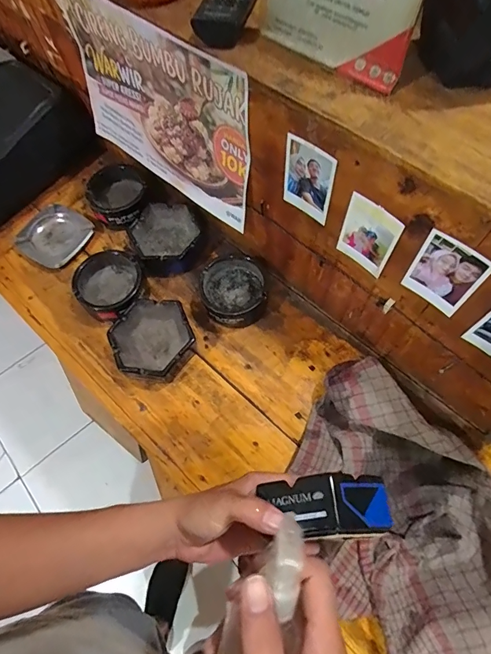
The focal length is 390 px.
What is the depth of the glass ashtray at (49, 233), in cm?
66.2
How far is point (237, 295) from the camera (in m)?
0.57
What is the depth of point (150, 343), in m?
0.55
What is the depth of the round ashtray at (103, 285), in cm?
60.1
